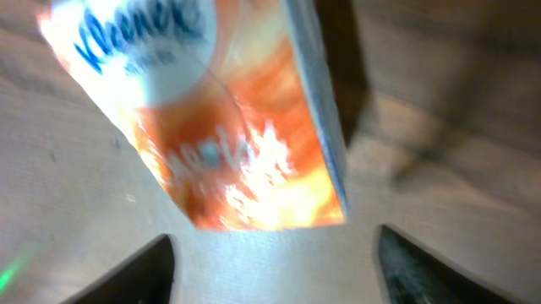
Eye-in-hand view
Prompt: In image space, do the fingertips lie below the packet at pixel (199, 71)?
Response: yes

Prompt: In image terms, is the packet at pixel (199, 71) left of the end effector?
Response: yes

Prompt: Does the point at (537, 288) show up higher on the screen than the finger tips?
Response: no

